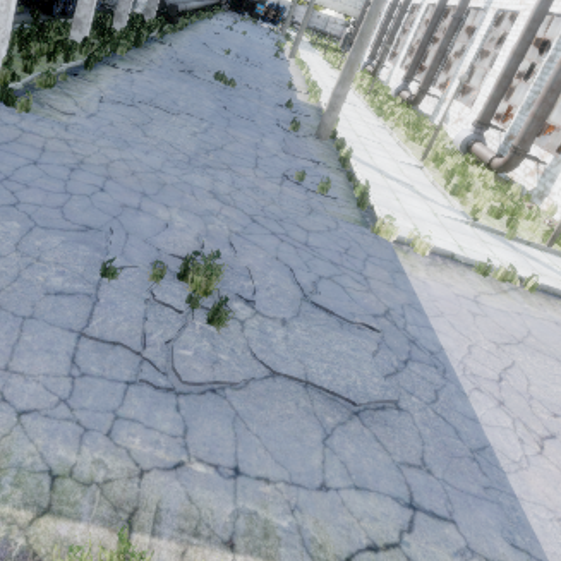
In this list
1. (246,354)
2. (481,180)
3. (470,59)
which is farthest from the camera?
(470,59)

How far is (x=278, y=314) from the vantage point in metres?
7.77

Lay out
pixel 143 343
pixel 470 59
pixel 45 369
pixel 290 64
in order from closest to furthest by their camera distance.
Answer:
pixel 45 369, pixel 143 343, pixel 470 59, pixel 290 64

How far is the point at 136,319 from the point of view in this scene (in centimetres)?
636

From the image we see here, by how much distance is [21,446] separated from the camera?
4498mm

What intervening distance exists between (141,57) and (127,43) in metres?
1.18

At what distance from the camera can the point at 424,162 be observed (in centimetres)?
2057

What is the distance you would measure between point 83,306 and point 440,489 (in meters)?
4.18

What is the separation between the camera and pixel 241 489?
5115 millimetres

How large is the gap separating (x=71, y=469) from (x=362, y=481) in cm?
277

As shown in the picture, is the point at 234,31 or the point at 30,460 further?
the point at 234,31

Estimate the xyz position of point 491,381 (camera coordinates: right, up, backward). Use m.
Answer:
(2.87, -1.31, -8.53)

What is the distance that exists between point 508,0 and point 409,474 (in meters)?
29.2

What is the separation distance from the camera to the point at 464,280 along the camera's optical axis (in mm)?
11659

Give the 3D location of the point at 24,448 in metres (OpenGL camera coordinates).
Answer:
(-2.08, -1.33, -4.50)

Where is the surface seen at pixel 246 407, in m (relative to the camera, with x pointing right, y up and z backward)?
(-0.40, -1.25, -5.99)

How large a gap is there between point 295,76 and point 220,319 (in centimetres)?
2735

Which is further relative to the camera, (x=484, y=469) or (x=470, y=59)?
(x=470, y=59)

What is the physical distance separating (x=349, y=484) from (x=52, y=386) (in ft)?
9.60

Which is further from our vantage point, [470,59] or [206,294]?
[470,59]

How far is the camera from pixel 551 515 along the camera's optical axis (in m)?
6.59

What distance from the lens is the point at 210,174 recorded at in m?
11.5

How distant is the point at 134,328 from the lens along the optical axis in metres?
6.22
